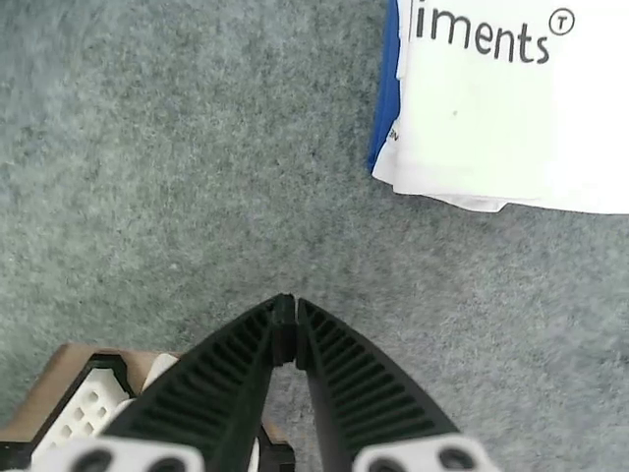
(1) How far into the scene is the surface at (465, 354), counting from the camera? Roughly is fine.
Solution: ~262 millimeters.
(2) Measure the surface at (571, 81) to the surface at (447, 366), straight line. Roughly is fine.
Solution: ~164 millimeters.
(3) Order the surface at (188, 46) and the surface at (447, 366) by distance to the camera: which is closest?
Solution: The surface at (188, 46).
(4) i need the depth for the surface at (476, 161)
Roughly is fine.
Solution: ~198 millimeters.
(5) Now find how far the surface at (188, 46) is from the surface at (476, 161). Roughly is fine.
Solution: ~141 millimeters.
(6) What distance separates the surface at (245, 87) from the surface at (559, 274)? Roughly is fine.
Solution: ~206 millimeters.
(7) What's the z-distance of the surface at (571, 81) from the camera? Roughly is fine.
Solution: ~208 millimeters.
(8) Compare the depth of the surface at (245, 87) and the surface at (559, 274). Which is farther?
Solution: The surface at (559, 274).
